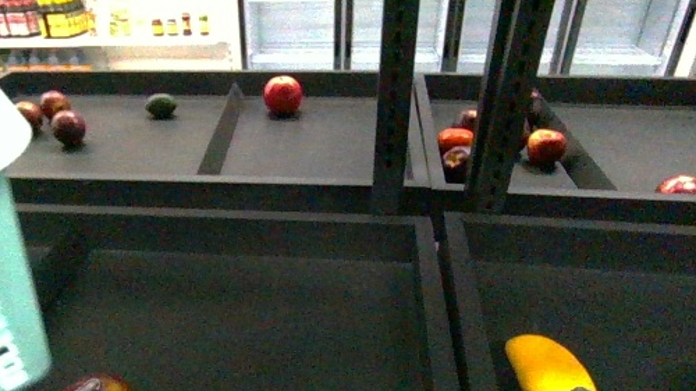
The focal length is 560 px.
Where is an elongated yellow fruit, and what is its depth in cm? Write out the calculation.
Location: (546, 366)
Edges: (520, 387), (571, 353)
Size in the image = sqrt((571 - 520)**2 + (387 - 353)**2) = 61 px
Actual size ~ 6.8 cm
Distance = focal length * actual size / size in the image = 560 * 6.8 / 61 = 62.4 cm
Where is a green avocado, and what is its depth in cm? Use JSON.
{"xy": [159, 105], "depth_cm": 139.9}
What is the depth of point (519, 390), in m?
0.62
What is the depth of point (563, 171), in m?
1.10
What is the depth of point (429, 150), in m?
1.02
